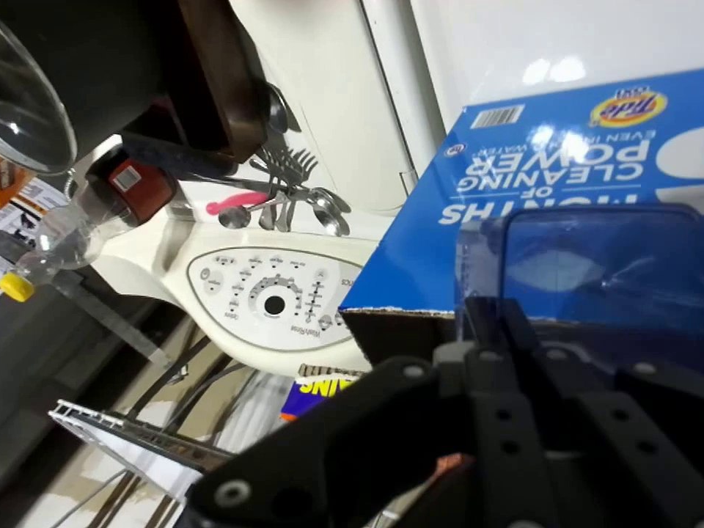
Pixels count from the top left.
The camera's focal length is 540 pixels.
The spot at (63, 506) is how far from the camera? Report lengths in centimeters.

105.1 cm.

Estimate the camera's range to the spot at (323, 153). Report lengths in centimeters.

Its depth is about 58.5 cm.

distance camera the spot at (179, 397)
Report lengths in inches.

Close to 42.2 in.

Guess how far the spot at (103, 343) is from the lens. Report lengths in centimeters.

Maybe 118.6 cm.

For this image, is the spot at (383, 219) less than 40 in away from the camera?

Yes.

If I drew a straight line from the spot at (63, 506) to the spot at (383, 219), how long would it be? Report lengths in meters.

My estimate is 0.877 m.

